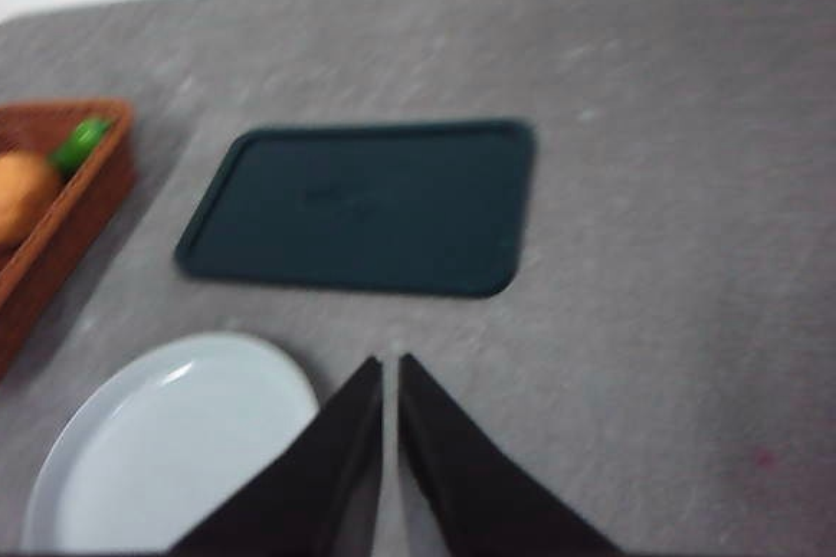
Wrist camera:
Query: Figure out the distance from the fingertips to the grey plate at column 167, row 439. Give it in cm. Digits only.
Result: 34
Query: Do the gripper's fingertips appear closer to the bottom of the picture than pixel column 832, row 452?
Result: no
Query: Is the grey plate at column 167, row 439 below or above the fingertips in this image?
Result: below
